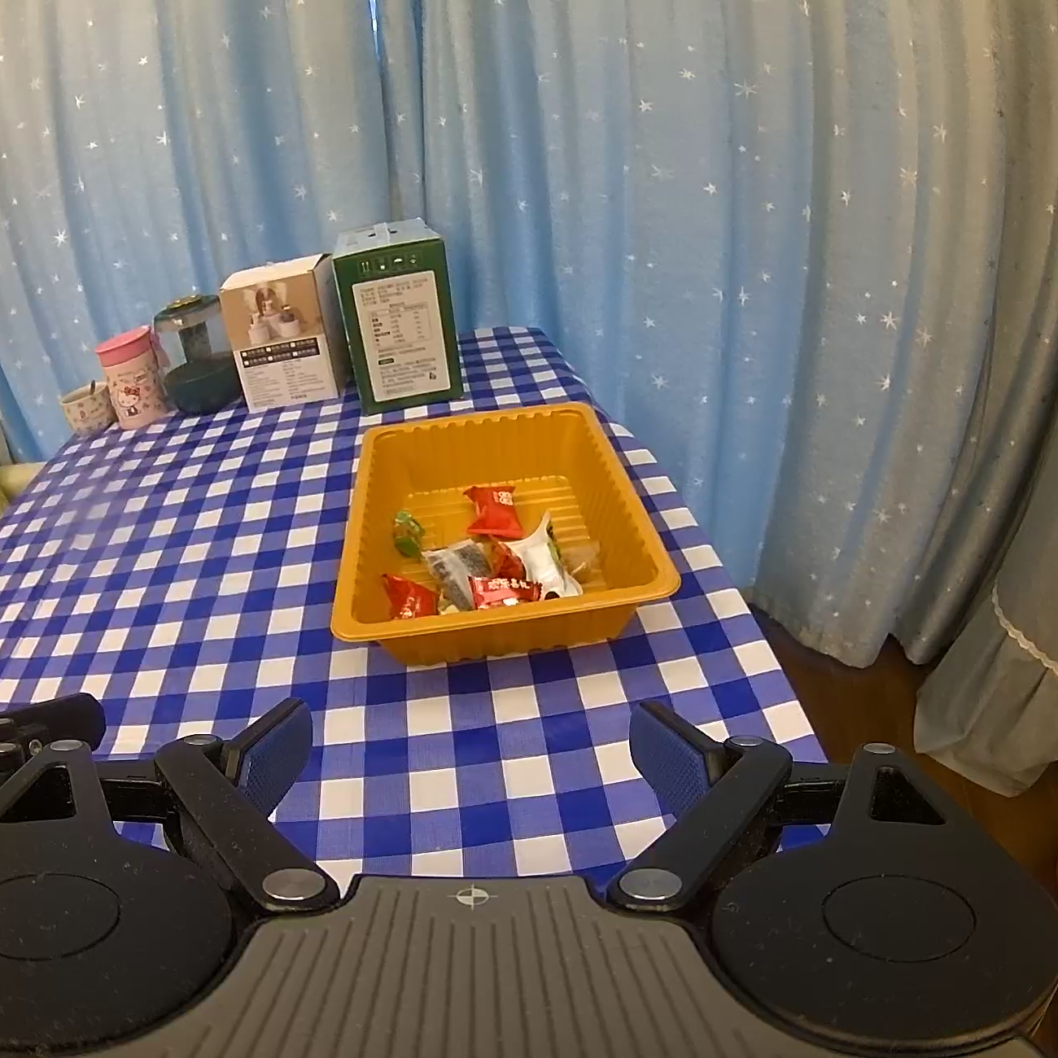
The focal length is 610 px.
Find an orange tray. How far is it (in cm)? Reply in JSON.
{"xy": [384, 627], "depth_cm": 35.8}
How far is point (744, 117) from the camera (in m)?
0.680
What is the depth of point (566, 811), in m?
0.316
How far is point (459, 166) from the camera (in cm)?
77.7
